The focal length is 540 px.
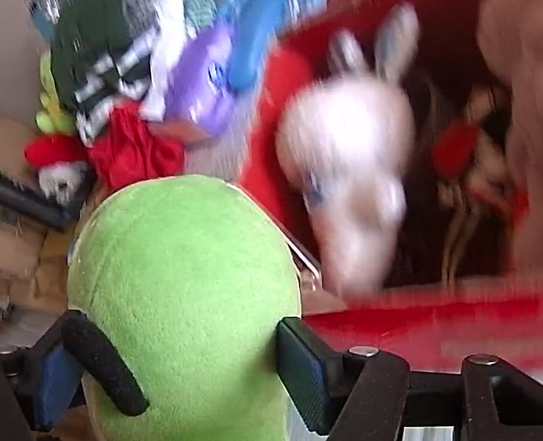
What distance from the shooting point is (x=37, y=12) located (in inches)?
40.94

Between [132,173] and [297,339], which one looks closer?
[297,339]

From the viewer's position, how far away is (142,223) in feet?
0.437

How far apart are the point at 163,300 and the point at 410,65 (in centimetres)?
25.6

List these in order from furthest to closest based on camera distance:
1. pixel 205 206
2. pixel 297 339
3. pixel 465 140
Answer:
pixel 465 140, pixel 205 206, pixel 297 339

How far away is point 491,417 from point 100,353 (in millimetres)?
82

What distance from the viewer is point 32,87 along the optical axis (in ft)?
4.846

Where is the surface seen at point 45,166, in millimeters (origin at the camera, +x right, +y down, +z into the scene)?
(-447, -106, 1025)

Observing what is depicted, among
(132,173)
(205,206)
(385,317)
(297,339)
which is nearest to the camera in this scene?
(297,339)

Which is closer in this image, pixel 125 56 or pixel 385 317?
pixel 385 317

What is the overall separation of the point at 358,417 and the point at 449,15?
27.0 cm

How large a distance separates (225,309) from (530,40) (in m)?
0.177

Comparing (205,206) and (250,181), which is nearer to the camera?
(205,206)

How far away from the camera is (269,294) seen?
134mm

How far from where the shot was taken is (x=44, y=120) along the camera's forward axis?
1.039 metres

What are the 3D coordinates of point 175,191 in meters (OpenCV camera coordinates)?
(-0.025, -0.008, 0.143)

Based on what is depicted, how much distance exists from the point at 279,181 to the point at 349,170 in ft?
0.196

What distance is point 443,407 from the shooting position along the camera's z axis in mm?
90

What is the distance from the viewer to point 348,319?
21.2cm

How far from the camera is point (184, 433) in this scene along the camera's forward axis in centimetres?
12.1

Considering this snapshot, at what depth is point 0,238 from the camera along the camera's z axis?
1.144 m

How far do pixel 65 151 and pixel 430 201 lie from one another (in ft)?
2.874

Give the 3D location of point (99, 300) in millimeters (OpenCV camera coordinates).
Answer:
(-41, 20, 126)
